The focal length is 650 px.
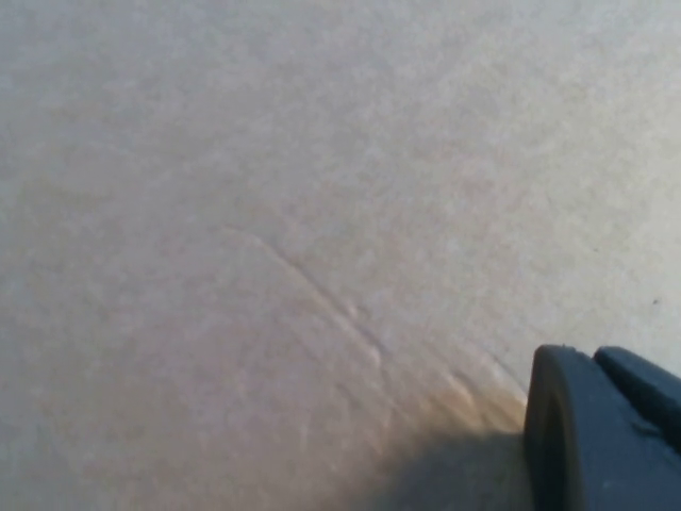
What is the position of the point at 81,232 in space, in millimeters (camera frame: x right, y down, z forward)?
(-59, -7, 148)

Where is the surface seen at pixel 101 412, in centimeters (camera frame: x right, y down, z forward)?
(-4.7, 3.0, 12.7)

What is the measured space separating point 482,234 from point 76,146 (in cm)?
10.2

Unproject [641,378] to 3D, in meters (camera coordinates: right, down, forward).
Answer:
(0.047, 0.018, 0.103)

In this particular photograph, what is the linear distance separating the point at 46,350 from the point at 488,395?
9.2 centimetres

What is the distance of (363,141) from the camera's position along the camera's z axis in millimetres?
170

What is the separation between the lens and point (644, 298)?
0.500ft

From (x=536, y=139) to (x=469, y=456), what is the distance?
0.294 ft

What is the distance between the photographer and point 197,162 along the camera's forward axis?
0.161 metres

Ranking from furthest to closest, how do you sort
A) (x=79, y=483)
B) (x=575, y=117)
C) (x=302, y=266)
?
(x=575, y=117) → (x=302, y=266) → (x=79, y=483)

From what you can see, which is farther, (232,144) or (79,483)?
(232,144)

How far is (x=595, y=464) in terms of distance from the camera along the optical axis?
81 mm

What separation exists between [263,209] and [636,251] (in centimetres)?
9.2

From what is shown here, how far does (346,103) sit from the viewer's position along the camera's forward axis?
17.7 centimetres

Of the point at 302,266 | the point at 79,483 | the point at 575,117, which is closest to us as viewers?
the point at 79,483

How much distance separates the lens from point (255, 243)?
15.1 centimetres

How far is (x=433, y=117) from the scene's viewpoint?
0.580 feet

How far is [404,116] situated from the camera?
0.176 meters

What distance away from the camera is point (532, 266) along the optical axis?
15.4 cm

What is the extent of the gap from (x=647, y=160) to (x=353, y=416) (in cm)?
10.9

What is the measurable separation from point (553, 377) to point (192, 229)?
87 millimetres

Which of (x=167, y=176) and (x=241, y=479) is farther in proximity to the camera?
(x=167, y=176)

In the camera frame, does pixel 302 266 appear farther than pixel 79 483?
Yes
